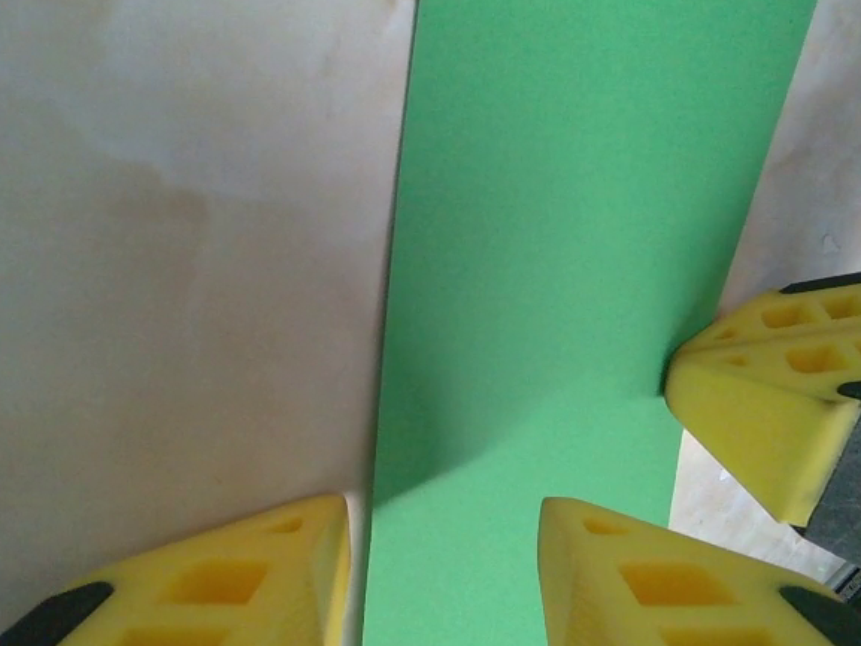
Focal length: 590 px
The side of the gripper that the green sheet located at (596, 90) is on is the right.
Measured in the wrist cam image, the green sheet's vertical distance from the end effector's aim line is 6.2 centimeters up.
Only counting the approach direction, the green sheet is forward of the fingertip plane by 3.5 centimeters.
